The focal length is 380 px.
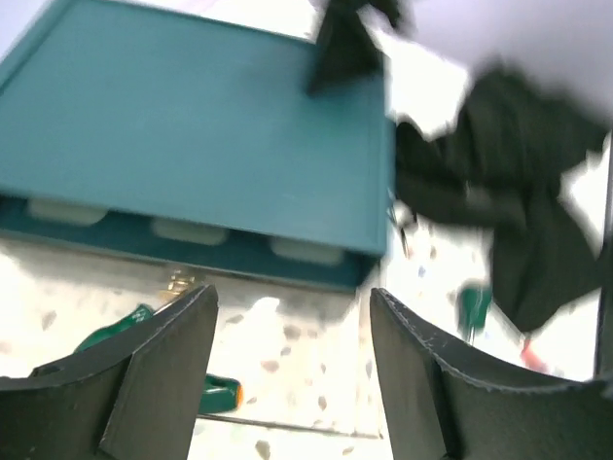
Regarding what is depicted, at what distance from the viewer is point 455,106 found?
0.61 metres

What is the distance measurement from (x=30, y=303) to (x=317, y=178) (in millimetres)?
310

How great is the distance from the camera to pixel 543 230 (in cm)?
47.1

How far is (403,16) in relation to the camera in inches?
11.88

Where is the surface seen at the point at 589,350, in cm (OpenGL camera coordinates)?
(32.9, -14.0, -42.9)

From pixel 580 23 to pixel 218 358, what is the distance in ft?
2.38

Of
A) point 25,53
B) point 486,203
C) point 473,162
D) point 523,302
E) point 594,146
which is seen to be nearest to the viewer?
point 25,53

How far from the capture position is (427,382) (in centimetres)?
7.8

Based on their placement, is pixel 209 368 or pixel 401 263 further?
pixel 401 263

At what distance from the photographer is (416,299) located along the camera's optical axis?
1.417ft

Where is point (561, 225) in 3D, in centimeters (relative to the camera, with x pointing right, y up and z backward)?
(33.3, 0.6, -48.3)

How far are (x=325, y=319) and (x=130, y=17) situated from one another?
0.35 metres

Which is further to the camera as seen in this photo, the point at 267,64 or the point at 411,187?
the point at 411,187

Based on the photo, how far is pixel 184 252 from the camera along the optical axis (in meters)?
0.33

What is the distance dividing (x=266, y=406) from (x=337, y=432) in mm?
71

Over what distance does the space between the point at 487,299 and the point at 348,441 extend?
21.3cm

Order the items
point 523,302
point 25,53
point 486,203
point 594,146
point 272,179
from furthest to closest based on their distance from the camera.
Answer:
point 594,146 → point 486,203 → point 523,302 → point 25,53 → point 272,179

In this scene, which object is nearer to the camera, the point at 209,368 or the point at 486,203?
the point at 209,368

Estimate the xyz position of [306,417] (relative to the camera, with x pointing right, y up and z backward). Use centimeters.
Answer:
(0.0, -17.8, -35.5)

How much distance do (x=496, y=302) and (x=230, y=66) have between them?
0.39m

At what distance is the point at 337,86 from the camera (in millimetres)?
332

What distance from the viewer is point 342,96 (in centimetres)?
34.8

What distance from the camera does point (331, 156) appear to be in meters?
0.31
